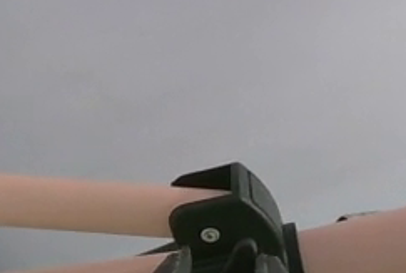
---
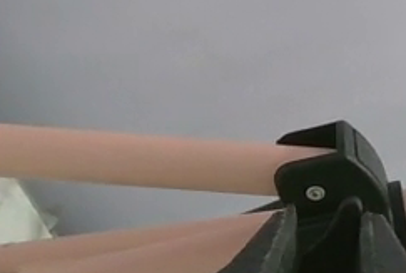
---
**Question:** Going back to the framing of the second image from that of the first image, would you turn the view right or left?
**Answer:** Left.

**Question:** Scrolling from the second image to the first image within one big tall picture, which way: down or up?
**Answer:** Up.

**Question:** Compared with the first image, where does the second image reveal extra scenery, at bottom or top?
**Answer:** Bottom.

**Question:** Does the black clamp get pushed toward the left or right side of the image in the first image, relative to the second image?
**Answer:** Left.

